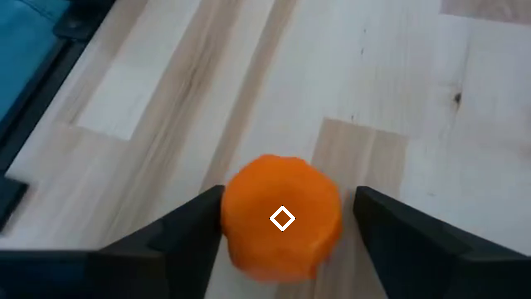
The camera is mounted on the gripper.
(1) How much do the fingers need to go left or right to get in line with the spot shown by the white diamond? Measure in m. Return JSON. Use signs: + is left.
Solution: {"left_m": 0.006}
